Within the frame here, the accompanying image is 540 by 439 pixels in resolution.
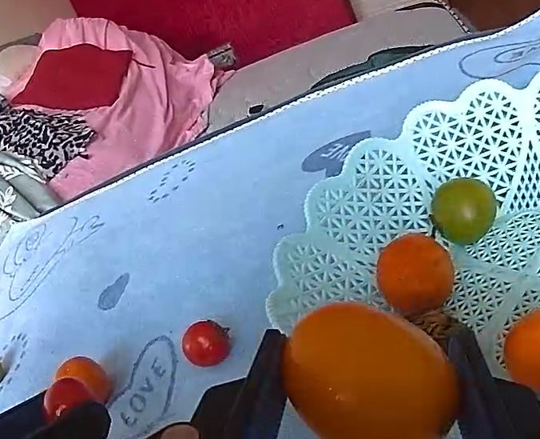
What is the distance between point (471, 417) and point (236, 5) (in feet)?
10.404

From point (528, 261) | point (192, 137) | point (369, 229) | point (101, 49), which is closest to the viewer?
point (528, 261)

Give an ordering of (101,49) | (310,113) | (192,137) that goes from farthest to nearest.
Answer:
(101,49)
(192,137)
(310,113)

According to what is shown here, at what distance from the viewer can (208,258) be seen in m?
0.368

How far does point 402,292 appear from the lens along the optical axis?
0.216m

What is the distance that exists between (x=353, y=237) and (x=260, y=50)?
2.993 meters

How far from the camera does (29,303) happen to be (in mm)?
454

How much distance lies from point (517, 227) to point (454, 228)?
37 millimetres

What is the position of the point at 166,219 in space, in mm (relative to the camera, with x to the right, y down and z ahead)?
(-98, 0, 456)

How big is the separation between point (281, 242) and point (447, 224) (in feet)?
0.278

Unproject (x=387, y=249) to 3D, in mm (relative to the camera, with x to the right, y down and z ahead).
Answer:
(56, 14, 228)

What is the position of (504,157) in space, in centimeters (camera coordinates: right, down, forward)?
(13.3, -3.6, 25.7)

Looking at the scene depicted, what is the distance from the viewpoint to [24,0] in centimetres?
268.3

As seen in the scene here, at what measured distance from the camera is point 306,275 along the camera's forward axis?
0.782 ft

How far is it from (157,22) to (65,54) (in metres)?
1.359

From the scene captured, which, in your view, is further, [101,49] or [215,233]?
[101,49]

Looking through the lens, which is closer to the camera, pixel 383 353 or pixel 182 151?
pixel 383 353

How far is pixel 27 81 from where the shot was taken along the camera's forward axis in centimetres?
177.1

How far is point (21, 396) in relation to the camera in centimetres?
34.4

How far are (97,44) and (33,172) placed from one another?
1.029 m

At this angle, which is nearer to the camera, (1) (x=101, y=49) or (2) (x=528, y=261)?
(2) (x=528, y=261)

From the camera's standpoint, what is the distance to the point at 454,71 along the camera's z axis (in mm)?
414

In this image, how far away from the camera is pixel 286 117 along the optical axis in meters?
0.517
